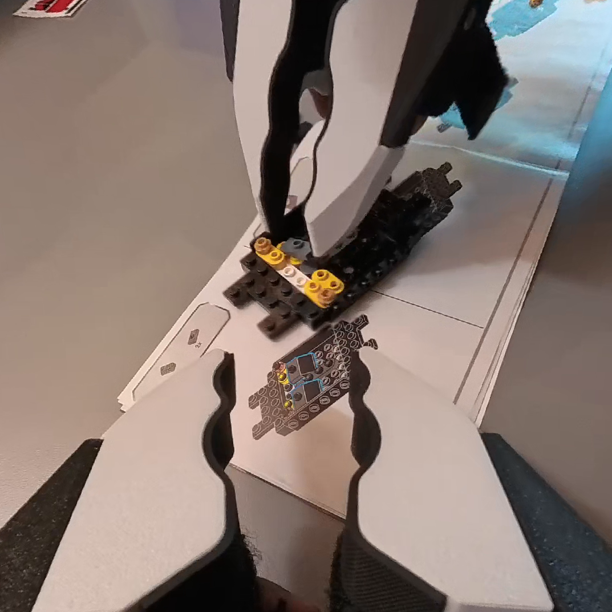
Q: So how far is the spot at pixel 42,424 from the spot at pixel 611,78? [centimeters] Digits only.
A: 33.6
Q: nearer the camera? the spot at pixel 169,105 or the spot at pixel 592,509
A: spot at pixel 592,509
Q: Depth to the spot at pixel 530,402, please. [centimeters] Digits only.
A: 16.6
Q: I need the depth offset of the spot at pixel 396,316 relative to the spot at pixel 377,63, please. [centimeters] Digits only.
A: 4.1
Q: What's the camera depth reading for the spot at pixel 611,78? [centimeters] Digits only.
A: 28.2
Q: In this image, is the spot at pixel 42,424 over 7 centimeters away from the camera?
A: yes
